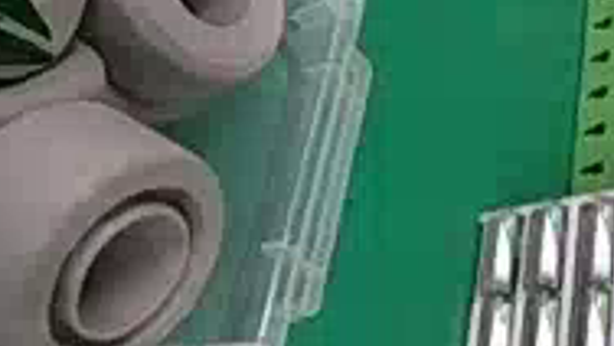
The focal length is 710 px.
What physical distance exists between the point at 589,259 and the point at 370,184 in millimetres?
181

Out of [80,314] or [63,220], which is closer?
[63,220]

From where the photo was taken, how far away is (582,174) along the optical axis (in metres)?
0.758

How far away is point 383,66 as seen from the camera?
0.584 m

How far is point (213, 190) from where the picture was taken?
0.285m

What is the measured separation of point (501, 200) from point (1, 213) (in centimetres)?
51.3

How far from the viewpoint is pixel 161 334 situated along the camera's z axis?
29.9 cm

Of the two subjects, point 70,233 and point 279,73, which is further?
point 279,73

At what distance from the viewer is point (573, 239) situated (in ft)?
1.786

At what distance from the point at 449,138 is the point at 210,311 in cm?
37.2

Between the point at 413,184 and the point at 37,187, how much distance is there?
0.385 metres

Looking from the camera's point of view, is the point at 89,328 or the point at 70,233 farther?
the point at 89,328

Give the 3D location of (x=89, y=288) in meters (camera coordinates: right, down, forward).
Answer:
(-0.088, 0.047, 0.289)

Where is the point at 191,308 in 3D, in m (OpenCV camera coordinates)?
(-0.050, 0.059, 0.307)

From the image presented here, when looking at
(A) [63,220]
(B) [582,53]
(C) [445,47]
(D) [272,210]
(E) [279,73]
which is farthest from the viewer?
(B) [582,53]

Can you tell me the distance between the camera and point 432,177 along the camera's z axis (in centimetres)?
59.8

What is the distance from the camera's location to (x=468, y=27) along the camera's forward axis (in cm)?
68.4

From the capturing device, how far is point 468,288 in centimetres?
60.1

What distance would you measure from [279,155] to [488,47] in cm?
43.6

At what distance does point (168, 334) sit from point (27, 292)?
3.99 inches

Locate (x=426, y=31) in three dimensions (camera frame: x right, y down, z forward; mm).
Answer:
(107, -126, 636)

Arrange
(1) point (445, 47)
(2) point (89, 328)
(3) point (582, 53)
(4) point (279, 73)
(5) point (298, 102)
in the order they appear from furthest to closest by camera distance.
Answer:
(3) point (582, 53)
(1) point (445, 47)
(4) point (279, 73)
(5) point (298, 102)
(2) point (89, 328)

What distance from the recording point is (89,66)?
0.314 m
